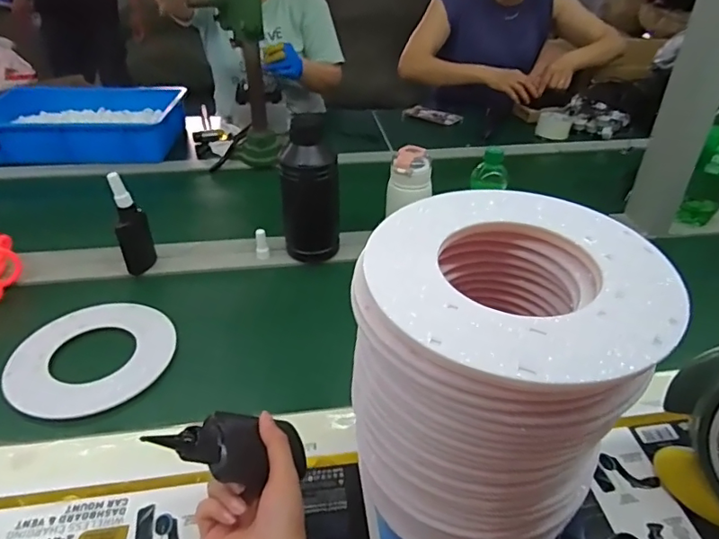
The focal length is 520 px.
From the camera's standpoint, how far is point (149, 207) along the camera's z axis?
43.11 inches

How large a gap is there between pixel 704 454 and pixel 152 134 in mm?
1102

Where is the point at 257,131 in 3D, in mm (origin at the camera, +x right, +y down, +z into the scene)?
(-221, -299, 1125)

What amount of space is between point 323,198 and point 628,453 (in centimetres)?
52.2

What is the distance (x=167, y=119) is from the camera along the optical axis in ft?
3.796

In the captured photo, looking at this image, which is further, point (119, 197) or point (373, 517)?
point (119, 197)

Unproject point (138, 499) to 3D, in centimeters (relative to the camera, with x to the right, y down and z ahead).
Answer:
(-21.5, 22.4, 50.9)

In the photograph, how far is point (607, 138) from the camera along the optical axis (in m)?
1.293

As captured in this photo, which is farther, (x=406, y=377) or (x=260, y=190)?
(x=260, y=190)

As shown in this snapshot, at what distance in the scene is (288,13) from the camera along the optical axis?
139.9 centimetres

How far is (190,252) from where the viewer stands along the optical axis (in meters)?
0.856

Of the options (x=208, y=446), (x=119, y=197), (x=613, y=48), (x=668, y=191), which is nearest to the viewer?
(x=208, y=446)

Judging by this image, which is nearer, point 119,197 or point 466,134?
point 119,197

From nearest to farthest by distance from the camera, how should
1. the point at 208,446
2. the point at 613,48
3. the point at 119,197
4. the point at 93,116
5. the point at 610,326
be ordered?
the point at 610,326 < the point at 208,446 < the point at 119,197 < the point at 93,116 < the point at 613,48

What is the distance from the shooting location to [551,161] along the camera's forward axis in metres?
1.282

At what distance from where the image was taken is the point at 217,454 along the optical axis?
1.284ft

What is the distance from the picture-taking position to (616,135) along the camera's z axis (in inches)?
51.91

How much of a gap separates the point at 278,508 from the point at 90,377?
36.6 centimetres

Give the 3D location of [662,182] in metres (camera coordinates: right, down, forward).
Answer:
(0.540, -0.154, 0.904)

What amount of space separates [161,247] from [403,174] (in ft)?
1.352

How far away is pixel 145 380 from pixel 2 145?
0.723 metres

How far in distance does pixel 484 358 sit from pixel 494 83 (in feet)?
4.196

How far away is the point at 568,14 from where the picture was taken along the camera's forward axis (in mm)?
1466
